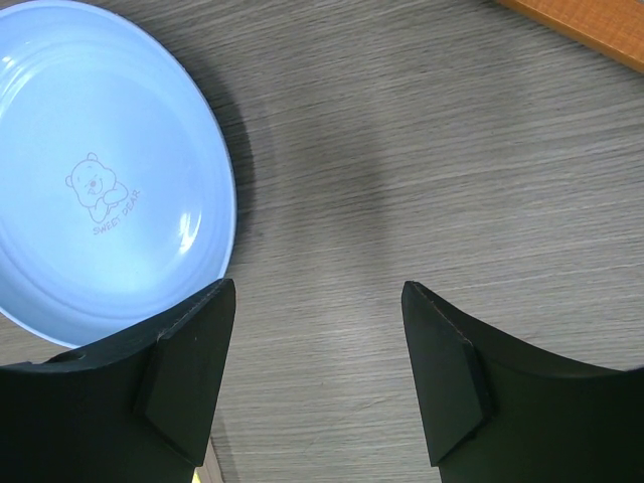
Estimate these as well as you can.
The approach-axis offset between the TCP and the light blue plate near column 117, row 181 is 98 mm.
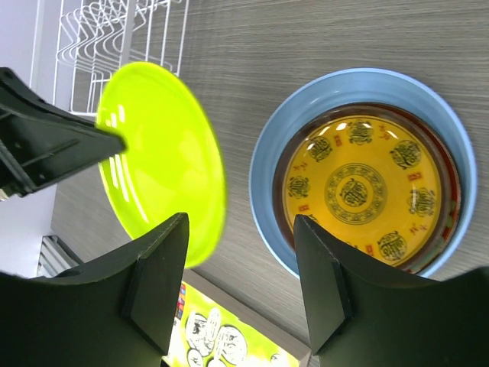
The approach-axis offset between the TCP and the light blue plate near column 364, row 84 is 151 mm.
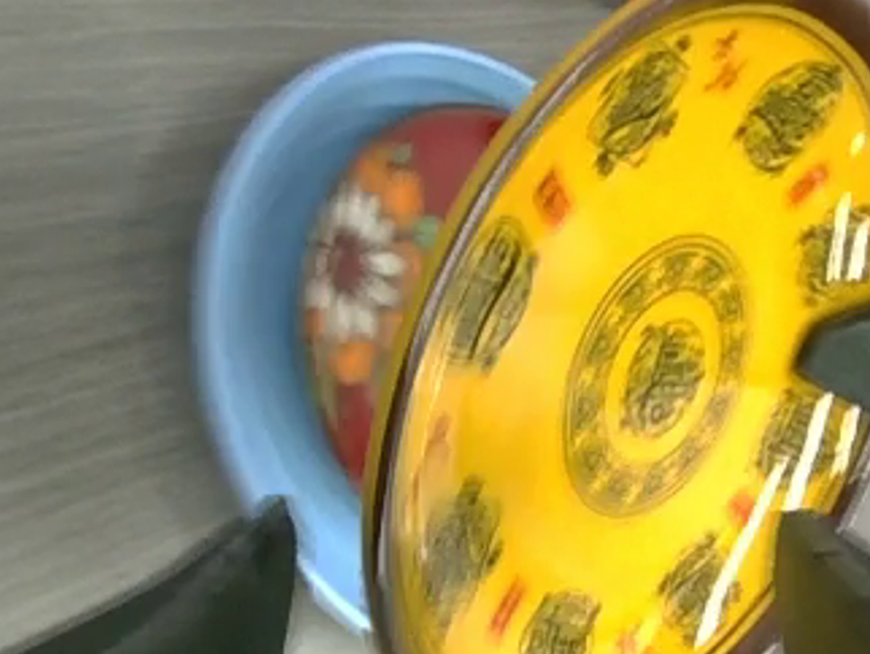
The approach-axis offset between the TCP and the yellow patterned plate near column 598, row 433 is 37 mm.
